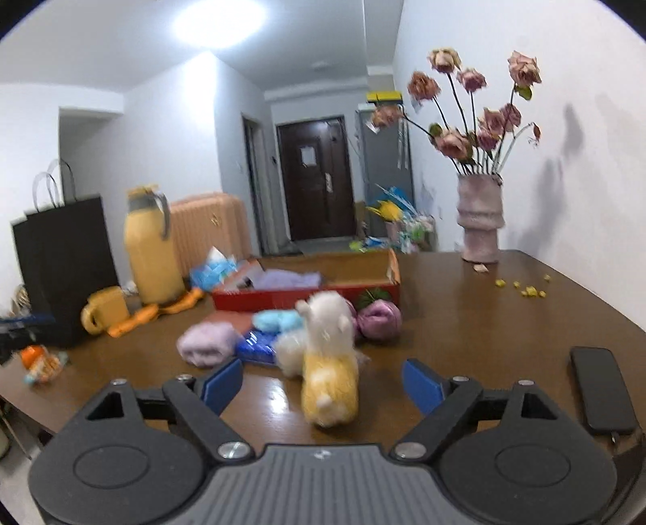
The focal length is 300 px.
[request] Tell me the width of the plush toy at (330, 367) in the real world.
a) 0.199 m
b) 0.108 m
c) 0.059 m
d) 0.366 m
[reply] c)
[request] What does the plush toy at (330, 367) measure lengthwise?
a) 0.132 m
b) 0.260 m
[reply] a)
[request] How distant is the plush toy at (330, 367) from the lilac towel at (205, 345)?
a) 0.204 m
b) 0.096 m
c) 0.431 m
[reply] a)
[request] Which has the lower depth value, the plush toy at (330, 367) or the lilac towel at (205, 345)?
a) the plush toy
b) the lilac towel
[reply] a)
